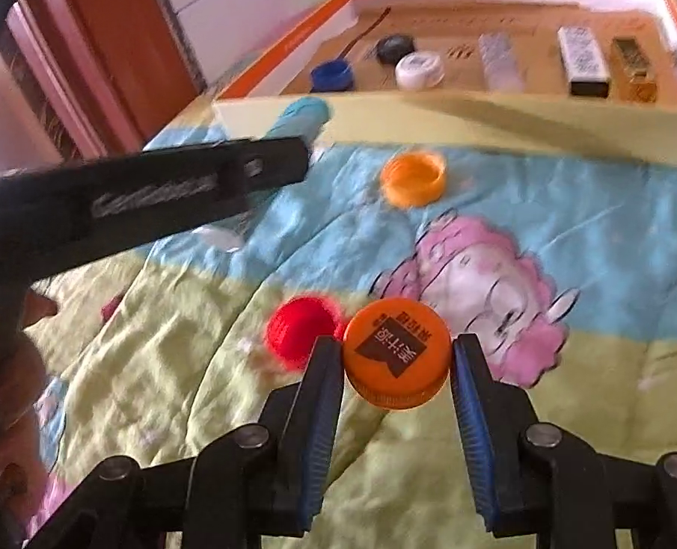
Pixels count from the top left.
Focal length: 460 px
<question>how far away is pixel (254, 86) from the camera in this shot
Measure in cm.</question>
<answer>30.9</answer>
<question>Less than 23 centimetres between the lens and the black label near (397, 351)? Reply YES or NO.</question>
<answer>YES</answer>
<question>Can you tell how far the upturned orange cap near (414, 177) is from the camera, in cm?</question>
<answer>21.4</answer>
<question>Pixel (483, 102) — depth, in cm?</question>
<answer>19.9</answer>
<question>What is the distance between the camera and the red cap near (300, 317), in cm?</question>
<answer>18.0</answer>
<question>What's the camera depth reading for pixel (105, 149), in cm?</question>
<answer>39.3</answer>
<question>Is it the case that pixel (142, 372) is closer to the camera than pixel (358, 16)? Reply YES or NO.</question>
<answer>YES</answer>
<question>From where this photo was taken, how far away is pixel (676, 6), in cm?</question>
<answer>21.5</answer>
